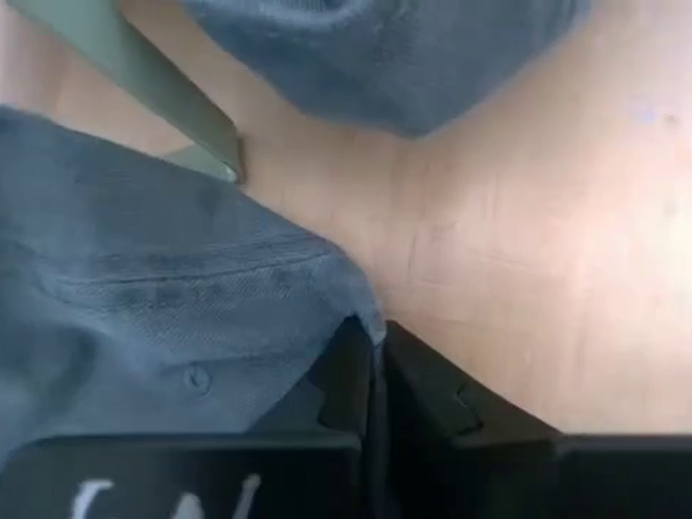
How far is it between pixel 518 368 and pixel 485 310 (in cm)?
1.4

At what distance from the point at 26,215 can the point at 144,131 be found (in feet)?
0.126

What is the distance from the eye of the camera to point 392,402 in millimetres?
85

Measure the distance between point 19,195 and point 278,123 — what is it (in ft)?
0.236

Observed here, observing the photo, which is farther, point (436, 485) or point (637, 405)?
point (637, 405)

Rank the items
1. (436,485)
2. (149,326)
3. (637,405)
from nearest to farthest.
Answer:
(436,485) < (637,405) < (149,326)

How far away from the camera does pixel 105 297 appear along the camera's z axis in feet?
0.383

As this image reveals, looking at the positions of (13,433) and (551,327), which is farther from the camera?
(13,433)

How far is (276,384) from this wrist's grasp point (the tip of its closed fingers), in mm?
25

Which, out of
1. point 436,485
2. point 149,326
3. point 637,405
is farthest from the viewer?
point 149,326

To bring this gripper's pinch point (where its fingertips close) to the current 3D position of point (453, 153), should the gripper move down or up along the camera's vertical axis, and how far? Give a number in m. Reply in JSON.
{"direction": "up", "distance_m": 0.044}

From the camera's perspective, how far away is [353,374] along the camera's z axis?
0.077 metres

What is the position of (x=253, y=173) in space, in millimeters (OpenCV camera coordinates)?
(-23, -21, 116)

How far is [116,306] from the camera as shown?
11.6cm

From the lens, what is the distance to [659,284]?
9.3cm

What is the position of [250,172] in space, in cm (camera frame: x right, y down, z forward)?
(-2.4, -2.2, 11.6)

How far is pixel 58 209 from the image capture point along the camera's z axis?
11.9cm

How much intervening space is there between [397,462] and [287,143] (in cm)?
7.6

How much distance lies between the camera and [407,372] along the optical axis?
0.255 feet

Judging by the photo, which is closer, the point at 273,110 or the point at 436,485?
the point at 436,485

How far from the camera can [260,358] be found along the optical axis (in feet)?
0.366

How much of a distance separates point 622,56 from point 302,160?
0.240 feet

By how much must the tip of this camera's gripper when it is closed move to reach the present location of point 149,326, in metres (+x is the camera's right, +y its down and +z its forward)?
(-0.056, -0.003, 0.005)

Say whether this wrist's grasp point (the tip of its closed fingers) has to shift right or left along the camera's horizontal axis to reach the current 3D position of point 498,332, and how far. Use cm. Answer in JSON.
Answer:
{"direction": "right", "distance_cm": 2.6}

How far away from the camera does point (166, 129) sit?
12.1 cm

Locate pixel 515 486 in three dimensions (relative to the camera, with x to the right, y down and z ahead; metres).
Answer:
(0.016, 0.021, 0.043)
